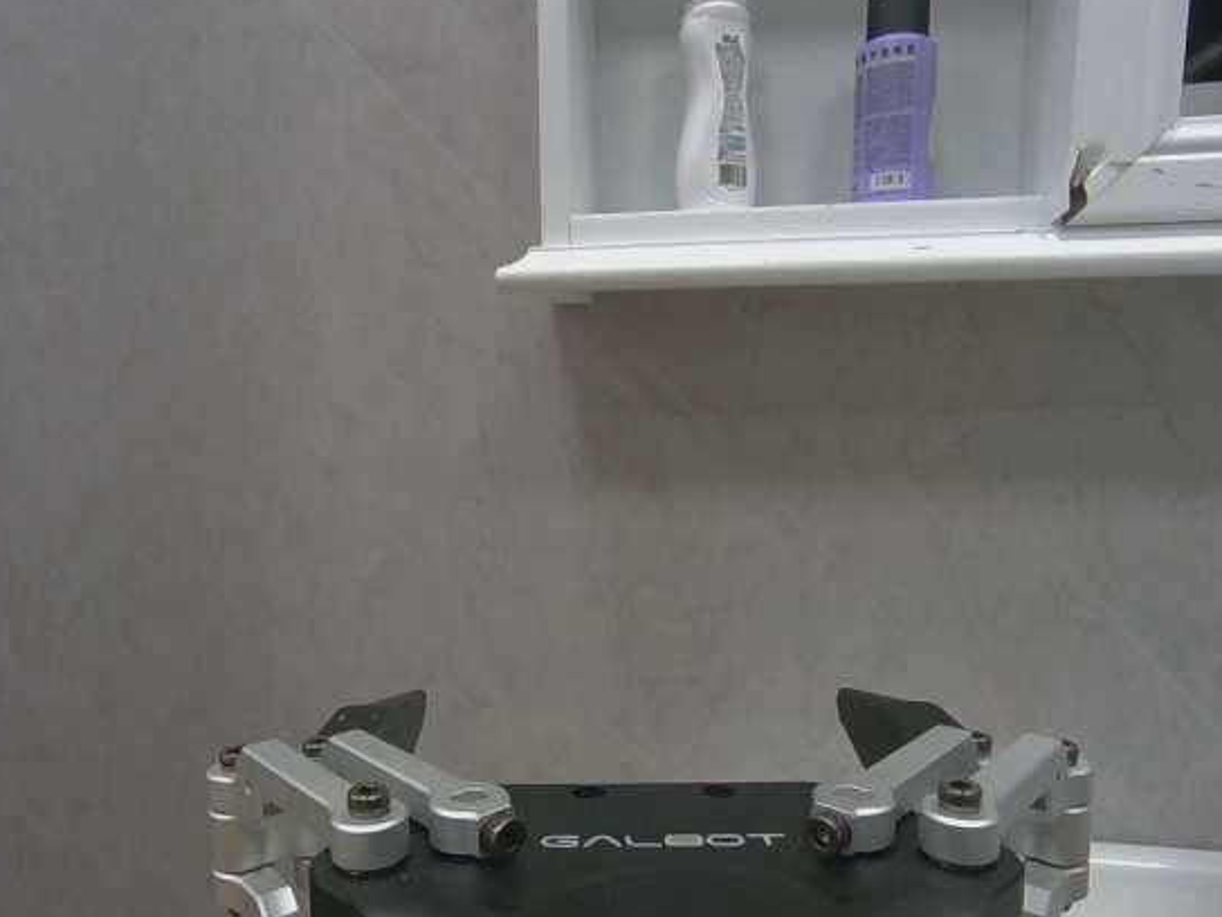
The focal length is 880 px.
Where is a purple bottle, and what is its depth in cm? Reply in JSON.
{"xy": [895, 82], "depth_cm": 46.9}
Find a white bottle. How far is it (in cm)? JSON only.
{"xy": [715, 176], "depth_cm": 49.3}
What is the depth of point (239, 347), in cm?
64.5
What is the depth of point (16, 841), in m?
0.75
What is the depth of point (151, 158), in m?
0.64
